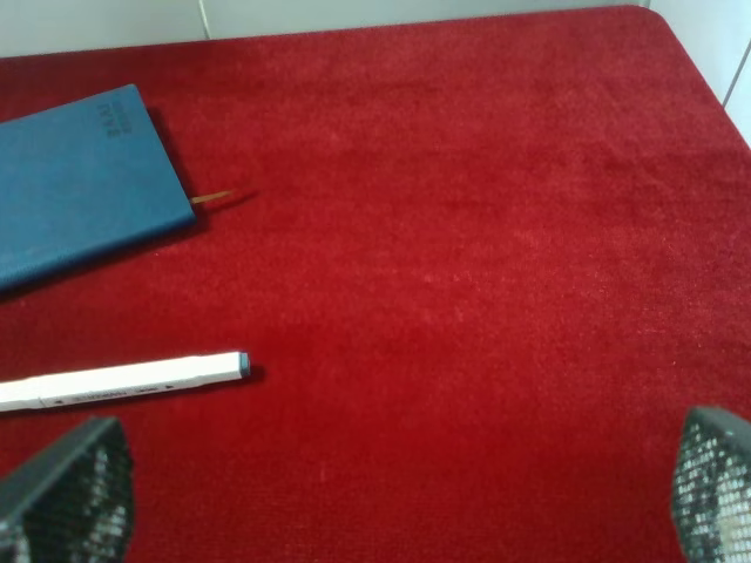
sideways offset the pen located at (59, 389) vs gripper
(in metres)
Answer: 0.180 to the left
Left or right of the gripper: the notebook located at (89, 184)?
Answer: left
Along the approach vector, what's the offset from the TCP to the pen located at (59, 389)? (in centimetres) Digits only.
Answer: 25.0
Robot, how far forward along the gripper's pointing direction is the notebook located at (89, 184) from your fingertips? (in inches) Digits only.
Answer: 15.6
